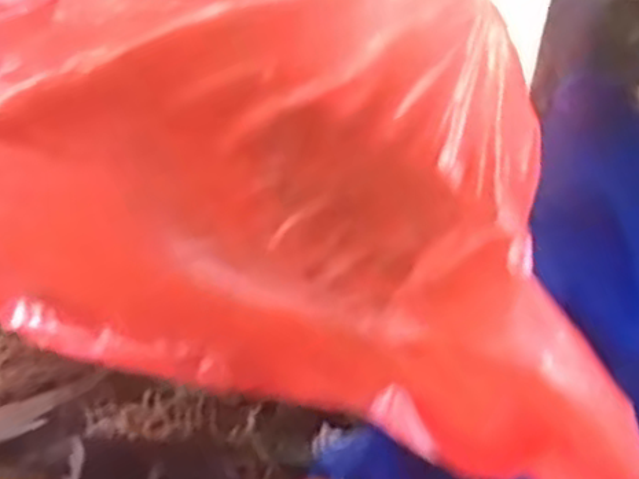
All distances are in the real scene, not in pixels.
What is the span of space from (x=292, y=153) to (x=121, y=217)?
57 millimetres

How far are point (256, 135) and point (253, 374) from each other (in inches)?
5.19

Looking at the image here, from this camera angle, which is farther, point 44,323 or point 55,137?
point 44,323

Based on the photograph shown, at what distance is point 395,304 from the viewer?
26.0cm

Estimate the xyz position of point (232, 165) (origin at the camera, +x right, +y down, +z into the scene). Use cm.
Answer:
(-2.5, -2.2, 25.5)

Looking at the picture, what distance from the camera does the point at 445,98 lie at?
258 mm

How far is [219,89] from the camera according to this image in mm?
258

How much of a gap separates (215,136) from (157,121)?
0.058 ft

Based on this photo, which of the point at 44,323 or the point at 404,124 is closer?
the point at 404,124

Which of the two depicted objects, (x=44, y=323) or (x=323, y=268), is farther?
(x=44, y=323)

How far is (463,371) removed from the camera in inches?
10.59

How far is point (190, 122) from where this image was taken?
0.841ft

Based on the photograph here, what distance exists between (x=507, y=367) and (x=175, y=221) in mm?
111

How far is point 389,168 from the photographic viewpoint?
25.1 cm

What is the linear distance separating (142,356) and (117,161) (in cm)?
13.4

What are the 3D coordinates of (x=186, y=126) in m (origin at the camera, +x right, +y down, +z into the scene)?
(-0.038, -0.033, 0.256)

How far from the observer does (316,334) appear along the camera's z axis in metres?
0.274

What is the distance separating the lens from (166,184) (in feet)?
0.855

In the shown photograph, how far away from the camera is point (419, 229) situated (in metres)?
0.251

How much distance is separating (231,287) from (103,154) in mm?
55

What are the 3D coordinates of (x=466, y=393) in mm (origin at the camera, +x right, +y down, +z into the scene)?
(48, 50, 279)
